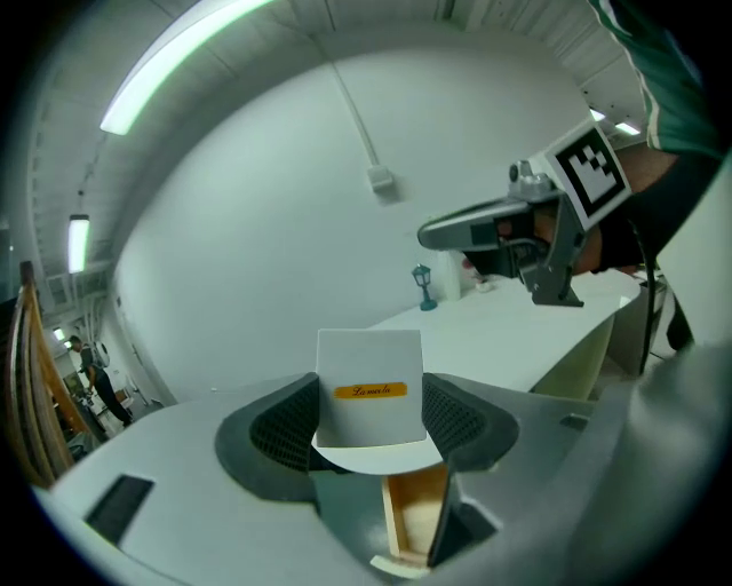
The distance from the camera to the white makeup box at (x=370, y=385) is 9.2 cm.
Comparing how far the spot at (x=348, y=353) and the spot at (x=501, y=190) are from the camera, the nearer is the spot at (x=348, y=353).
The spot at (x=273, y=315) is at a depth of 84.7 cm.
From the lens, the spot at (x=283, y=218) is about 72.4 cm away.
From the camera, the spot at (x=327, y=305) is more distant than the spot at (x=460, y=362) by 45.2 cm.
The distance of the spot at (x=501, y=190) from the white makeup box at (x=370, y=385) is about 97.2 cm.
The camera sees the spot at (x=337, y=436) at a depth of 8.1 cm.
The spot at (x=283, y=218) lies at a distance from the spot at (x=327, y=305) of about 46.5 cm.
